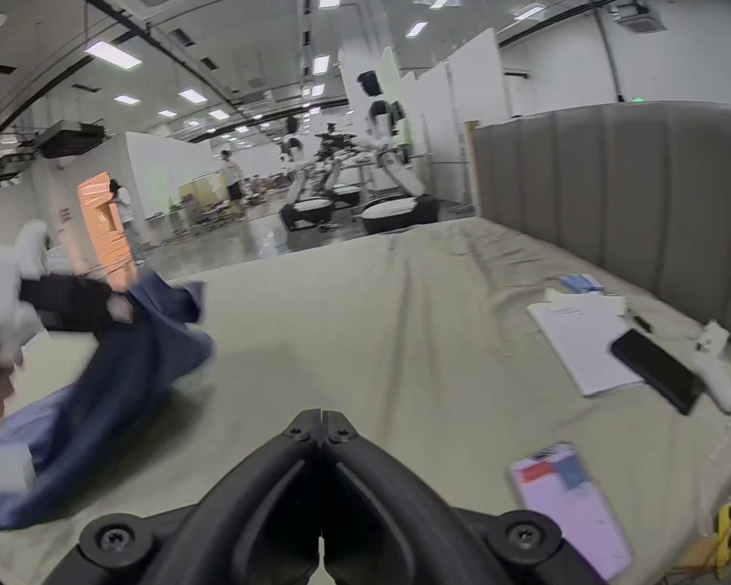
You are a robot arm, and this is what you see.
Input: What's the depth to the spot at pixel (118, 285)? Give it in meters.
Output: 4.117 meters.
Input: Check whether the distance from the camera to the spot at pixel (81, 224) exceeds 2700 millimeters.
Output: yes
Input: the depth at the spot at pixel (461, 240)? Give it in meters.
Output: Estimated at 0.887 meters.
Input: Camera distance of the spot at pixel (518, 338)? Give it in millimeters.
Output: It's 419 millimeters away.
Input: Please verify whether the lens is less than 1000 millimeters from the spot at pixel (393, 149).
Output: no
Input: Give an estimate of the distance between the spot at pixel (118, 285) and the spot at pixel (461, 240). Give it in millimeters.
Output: Somewhere around 5716 millimeters.
